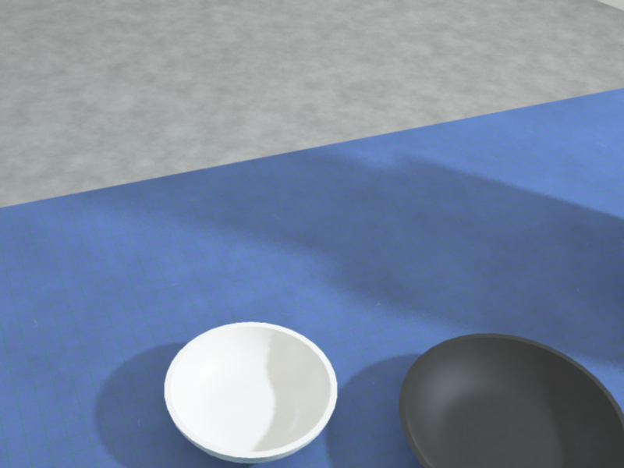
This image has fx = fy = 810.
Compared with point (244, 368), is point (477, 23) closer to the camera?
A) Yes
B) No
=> B
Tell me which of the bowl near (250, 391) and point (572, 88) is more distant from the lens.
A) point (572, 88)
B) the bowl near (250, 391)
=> A
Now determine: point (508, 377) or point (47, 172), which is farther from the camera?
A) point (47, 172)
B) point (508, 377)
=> A
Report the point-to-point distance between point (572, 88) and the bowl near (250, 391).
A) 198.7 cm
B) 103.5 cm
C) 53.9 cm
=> A
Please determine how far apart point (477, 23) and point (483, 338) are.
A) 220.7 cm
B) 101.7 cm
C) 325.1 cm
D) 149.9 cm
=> A
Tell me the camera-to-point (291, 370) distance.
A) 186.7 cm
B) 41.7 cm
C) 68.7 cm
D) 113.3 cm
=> B
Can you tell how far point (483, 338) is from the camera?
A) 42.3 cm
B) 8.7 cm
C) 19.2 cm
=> A
